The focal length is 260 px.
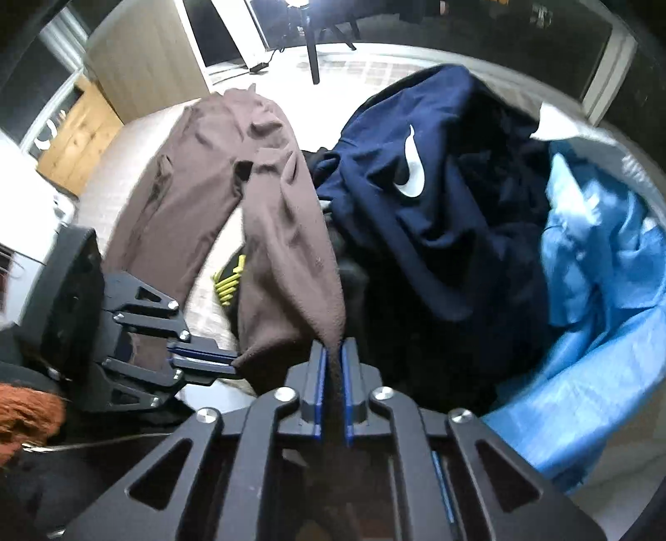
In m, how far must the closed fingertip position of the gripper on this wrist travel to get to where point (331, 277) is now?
0.036

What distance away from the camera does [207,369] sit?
169 millimetres

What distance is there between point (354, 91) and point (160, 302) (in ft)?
1.589

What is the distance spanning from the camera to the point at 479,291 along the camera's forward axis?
12.6 cm

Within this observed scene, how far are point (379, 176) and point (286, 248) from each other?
0.236ft

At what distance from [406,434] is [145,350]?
0.411m

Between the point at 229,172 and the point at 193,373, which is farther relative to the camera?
the point at 229,172

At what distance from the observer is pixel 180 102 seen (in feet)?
1.897

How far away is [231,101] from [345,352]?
0.639 metres

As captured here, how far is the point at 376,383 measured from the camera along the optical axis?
9.1cm

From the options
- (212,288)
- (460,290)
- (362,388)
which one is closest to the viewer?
(362,388)

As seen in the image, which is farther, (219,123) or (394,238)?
(219,123)

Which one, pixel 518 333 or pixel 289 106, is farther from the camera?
pixel 289 106

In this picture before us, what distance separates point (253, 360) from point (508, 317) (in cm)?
16.7

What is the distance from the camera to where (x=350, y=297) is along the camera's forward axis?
0.477ft

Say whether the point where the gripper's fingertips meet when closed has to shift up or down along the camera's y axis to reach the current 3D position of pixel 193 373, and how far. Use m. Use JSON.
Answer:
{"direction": "down", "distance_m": 0.039}

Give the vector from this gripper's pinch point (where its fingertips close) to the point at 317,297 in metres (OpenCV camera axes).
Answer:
(-0.009, -0.026, 0.001)

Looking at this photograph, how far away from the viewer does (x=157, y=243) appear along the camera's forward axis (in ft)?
1.215

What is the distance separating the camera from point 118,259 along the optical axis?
37.3cm

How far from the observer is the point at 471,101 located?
0.491ft

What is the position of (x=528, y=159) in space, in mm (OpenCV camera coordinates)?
(178, -107, 165)

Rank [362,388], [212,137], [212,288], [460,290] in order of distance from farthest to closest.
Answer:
1. [212,137]
2. [212,288]
3. [460,290]
4. [362,388]

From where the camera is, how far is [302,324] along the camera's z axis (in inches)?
5.24

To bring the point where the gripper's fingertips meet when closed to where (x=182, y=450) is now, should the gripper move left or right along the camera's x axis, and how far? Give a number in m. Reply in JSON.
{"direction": "left", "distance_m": 0.046}

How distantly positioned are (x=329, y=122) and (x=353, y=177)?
1.014 feet

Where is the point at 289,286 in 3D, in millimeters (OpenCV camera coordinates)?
(-23, 5, 135)

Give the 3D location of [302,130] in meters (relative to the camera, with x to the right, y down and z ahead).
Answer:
(-0.053, -0.252, 0.392)
